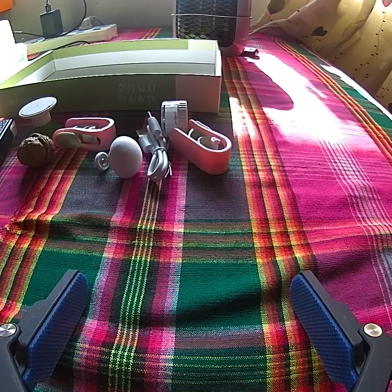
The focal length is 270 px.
the surface at (56, 127) camera range: 8.1 inches
depth at the surface at (206, 68): 12.3 inches
real distance the surface at (264, 261) to the surface at (56, 127): 7.7 inches
the surface at (299, 200) distance from lens: 6.2 inches
the surface at (264, 261) z distance from camera: 5.0 inches
3D distance between the surface at (30, 22) and the surface at (85, 265): 32.7 inches
distance camera to the surface at (30, 22): 22.1 inches
